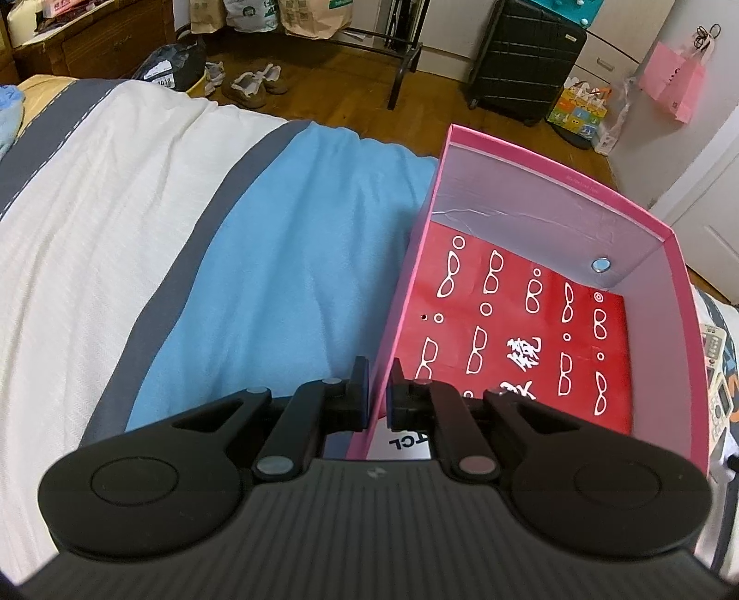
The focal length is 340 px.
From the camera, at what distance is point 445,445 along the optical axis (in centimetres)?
6.6

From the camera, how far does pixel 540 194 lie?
22.0cm

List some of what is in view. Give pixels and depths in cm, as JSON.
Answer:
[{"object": "bed", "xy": [139, 208], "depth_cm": 25.6}, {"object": "blue blanket", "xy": [287, 259], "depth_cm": 25.7}, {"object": "pink box", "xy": [531, 178], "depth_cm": 21.2}]

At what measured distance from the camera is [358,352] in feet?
0.763

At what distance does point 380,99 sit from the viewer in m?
1.156

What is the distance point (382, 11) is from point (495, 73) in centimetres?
57.5

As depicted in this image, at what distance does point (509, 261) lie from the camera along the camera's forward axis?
25.8cm

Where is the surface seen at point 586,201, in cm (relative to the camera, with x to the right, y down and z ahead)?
(15.5, -6.2, 21.2)

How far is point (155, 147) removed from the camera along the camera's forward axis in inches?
11.59

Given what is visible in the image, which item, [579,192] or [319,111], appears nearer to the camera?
[579,192]

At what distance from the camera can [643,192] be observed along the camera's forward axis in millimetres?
1054

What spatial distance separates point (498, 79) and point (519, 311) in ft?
4.166

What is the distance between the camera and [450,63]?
127.6 centimetres

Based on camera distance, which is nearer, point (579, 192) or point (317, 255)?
point (579, 192)

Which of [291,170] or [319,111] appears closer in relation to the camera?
[291,170]

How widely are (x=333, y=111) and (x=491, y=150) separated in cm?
102.0

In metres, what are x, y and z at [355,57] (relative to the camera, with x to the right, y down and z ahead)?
(-0.077, -1.023, 1.304)

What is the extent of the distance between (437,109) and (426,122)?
0.408 feet
